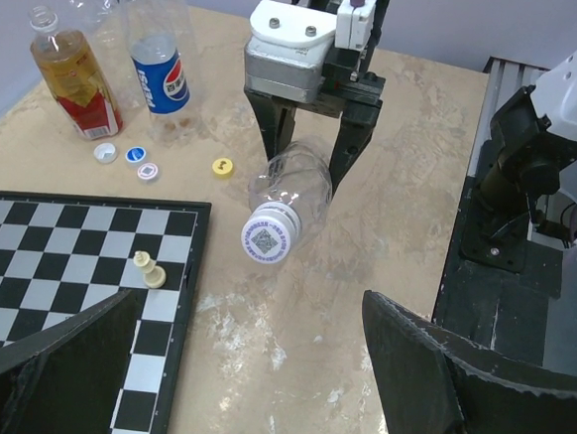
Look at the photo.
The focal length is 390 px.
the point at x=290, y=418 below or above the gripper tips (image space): below
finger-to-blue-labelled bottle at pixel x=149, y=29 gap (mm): 405
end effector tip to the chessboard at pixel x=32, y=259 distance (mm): 417
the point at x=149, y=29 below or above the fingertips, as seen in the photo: above
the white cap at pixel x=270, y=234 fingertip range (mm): 70
